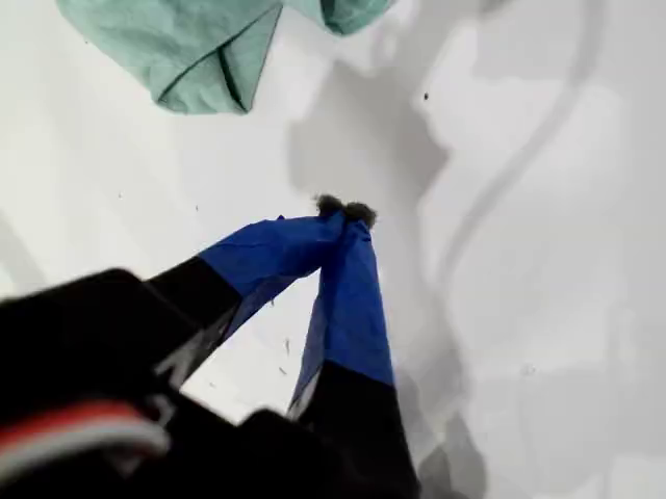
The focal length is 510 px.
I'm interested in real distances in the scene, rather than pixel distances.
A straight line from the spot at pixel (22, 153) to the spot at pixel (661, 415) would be 38 cm long.
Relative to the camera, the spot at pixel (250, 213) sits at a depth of 29 cm.
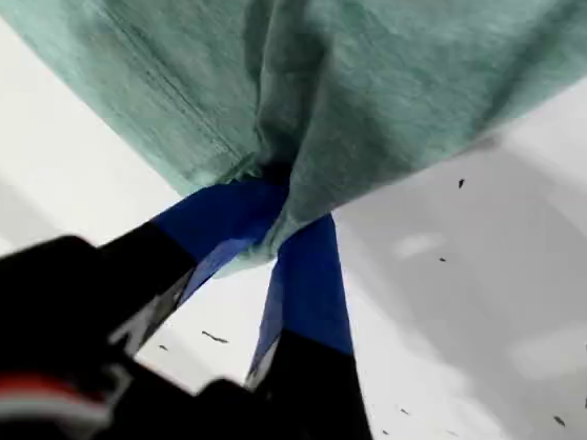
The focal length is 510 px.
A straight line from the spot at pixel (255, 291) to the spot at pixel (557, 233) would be 10 cm long.
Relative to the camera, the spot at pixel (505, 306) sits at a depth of 15 cm.
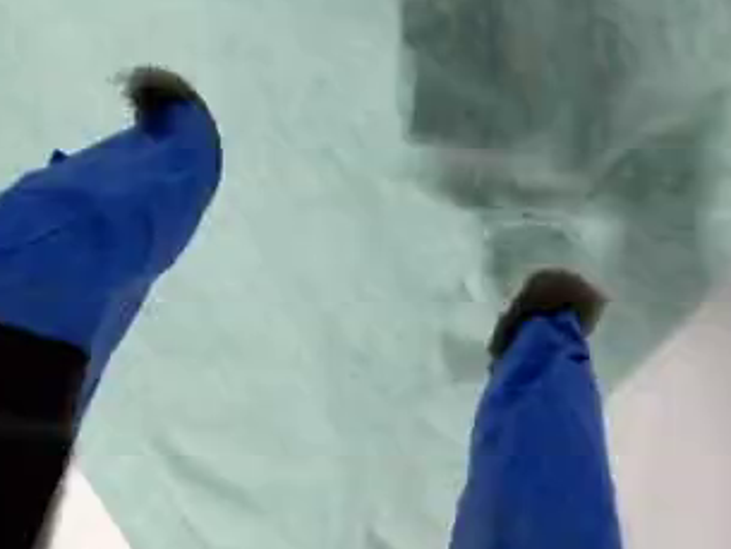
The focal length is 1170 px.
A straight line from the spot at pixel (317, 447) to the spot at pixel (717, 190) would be 14 cm long.
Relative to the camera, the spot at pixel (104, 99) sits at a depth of 32 cm.
